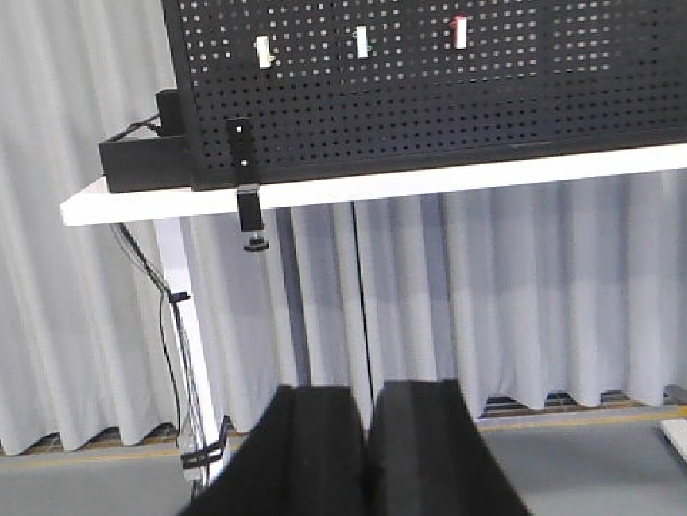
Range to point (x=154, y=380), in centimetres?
192.0
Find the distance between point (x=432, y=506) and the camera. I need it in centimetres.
8.6
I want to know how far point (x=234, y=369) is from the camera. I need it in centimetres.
185.3
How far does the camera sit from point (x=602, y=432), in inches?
70.5
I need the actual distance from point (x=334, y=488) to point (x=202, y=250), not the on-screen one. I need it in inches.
67.2
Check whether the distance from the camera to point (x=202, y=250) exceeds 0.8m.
yes
